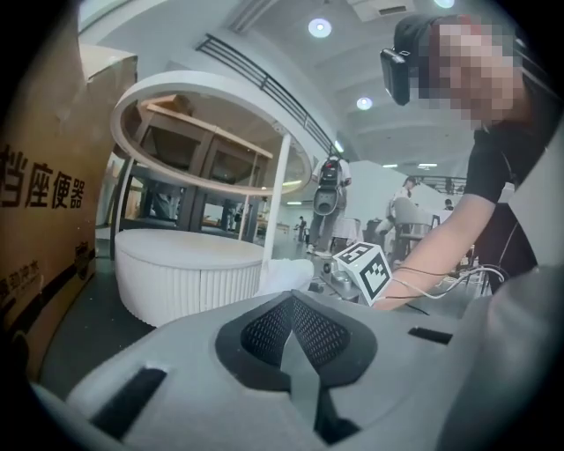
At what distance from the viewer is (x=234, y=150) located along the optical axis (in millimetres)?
711

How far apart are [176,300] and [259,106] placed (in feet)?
1.03

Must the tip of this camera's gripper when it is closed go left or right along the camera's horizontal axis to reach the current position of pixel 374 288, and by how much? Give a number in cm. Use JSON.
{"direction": "right", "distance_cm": 11.7}

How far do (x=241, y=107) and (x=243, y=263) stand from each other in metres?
0.26

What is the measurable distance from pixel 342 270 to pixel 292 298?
134mm

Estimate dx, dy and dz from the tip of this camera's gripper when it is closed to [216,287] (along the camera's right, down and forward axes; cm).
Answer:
(-13.0, 5.5, 9.6)

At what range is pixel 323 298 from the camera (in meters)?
0.10

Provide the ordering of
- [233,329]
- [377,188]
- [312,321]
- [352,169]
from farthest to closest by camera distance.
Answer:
1. [352,169]
2. [377,188]
3. [312,321]
4. [233,329]

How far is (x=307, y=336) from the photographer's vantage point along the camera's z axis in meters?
0.07

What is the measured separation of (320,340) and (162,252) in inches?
10.86

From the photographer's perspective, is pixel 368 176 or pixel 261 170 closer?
pixel 261 170

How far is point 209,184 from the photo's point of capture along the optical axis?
0.61m

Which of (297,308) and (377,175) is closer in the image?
(297,308)

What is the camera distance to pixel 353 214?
15.294 feet

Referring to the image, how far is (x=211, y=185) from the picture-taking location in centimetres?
61.3

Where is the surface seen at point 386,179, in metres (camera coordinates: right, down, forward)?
(3.624, -1.684, 3.982)

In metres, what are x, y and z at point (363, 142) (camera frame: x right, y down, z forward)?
(3.573, -3.856, 5.015)

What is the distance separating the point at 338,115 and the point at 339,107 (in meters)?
0.36

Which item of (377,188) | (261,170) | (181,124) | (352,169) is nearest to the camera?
(181,124)

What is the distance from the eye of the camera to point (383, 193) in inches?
157.09

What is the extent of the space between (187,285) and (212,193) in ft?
2.02

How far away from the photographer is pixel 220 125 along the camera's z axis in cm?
61.1

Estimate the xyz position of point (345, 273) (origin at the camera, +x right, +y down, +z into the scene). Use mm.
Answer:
(95, 75, 193)

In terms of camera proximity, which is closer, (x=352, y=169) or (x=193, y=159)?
(x=193, y=159)

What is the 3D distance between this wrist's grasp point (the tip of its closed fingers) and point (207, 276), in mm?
165

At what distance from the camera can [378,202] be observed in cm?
408.8

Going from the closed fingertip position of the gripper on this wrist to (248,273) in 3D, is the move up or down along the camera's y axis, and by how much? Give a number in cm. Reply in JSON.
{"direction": "down", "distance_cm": 4.3}
